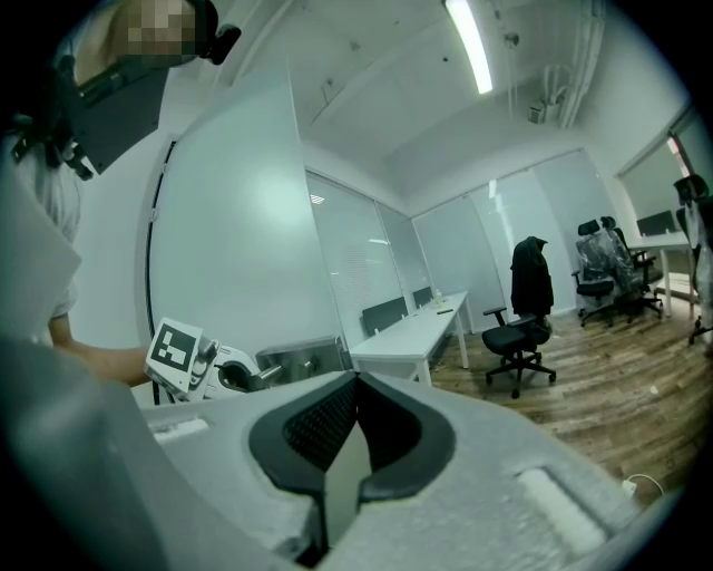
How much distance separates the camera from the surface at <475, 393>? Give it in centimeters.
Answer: roughly 117.5 cm
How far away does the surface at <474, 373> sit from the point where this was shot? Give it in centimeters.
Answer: roughly 147.6 cm
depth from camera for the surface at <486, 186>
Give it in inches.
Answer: roughly 81.5 in
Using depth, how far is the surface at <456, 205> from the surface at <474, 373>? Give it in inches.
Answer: roughly 98.4 in
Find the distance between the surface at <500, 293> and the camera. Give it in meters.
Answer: roughly 2.181 m
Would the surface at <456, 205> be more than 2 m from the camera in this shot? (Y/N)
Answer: Y
